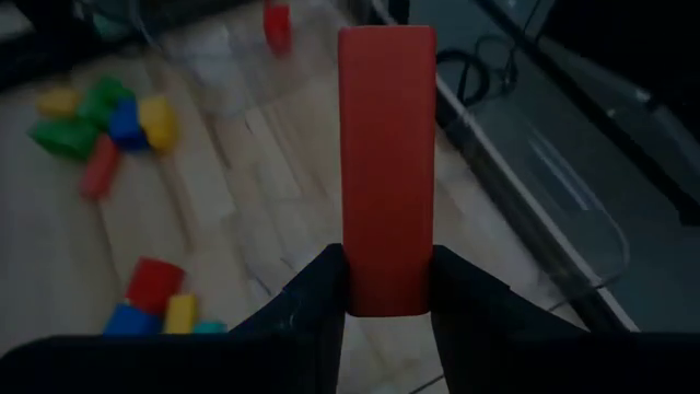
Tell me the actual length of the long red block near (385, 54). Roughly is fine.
0.08 m
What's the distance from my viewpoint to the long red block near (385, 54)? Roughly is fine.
0.09 m
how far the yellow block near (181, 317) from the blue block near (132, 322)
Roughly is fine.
0.04 m
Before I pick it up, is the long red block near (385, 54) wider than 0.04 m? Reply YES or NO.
NO
